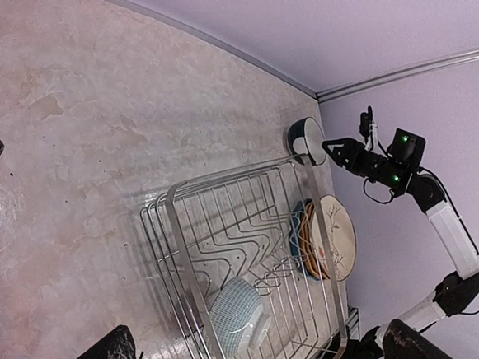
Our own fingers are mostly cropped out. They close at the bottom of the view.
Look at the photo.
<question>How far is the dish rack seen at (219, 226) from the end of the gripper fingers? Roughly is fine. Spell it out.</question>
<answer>Thirty-seven centimetres</answer>
